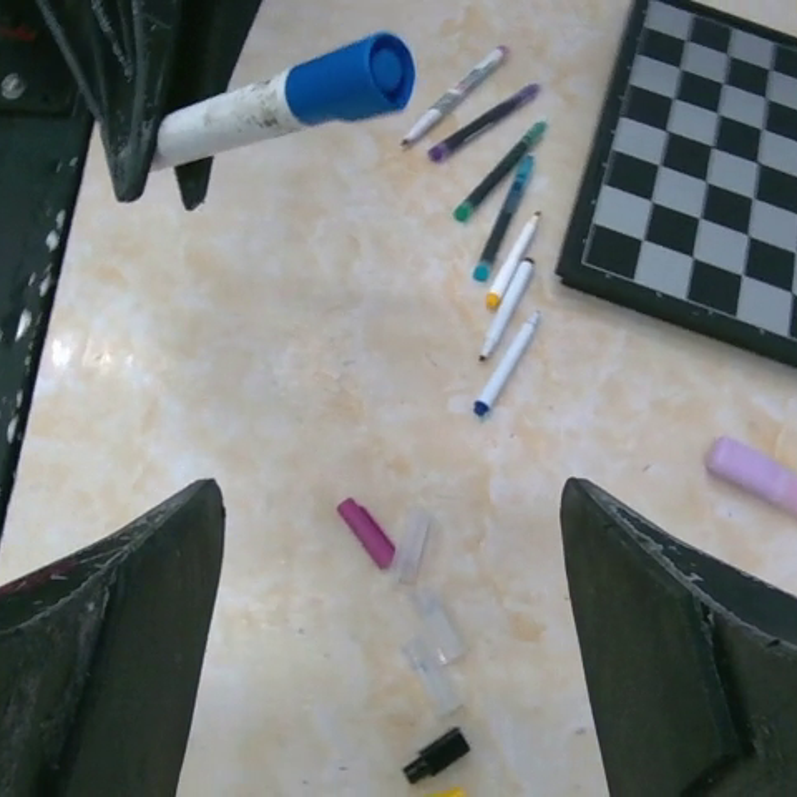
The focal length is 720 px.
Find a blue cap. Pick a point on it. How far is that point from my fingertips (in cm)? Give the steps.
Where the fingertips would meet: pixel (391, 502), depth ≈ 14.9 cm
Blue cap: pixel (354, 83), depth ≈ 15.8 cm
Forward = object depth - fingertip depth = 15.8 - 14.9 = 0.9 cm
Right of the fingertips ≈ -0.8 cm
Down from the fingertips ≈ -9.1 cm
Total distance = sqrt(forward^2 + right^2 + down^2) = sqrt(0.9^2 + (-0.8)^2 + (-9.1)^2) = 9.2 cm
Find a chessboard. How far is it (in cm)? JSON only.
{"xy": [789, 208], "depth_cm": 51.5}
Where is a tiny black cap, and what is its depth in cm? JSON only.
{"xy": [447, 748], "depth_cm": 34.9}
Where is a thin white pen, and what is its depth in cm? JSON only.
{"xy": [530, 324], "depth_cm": 45.9}
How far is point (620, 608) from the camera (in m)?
0.109
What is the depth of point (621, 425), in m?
0.447
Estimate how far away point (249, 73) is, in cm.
52.4
